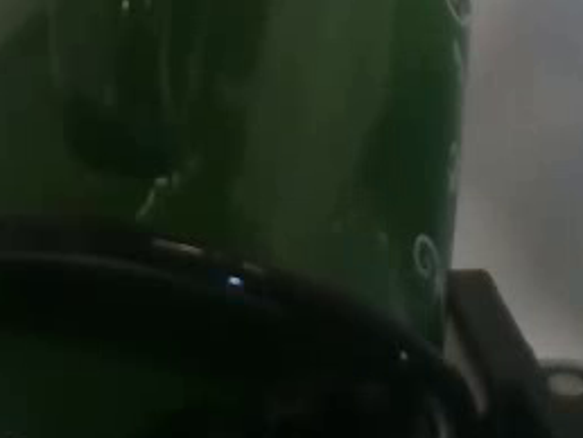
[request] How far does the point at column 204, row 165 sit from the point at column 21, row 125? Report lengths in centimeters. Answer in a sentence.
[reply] The vector from the point at column 21, row 125 to the point at column 204, row 165 has a length of 2.0 cm.
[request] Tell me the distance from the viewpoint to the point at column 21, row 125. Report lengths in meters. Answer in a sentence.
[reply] The camera sees the point at column 21, row 125 at a depth of 0.141 m.
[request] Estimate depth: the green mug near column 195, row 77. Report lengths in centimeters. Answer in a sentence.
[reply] The green mug near column 195, row 77 lies at roughly 14.4 cm from the camera.
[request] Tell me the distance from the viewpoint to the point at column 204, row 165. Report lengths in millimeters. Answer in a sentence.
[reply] Looking through the camera, the point at column 204, row 165 is about 138 mm away.
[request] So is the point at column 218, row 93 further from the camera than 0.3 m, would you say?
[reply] no
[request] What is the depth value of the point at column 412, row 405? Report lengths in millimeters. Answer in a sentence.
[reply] The z-distance from the camera to the point at column 412, row 405 is 141 mm.
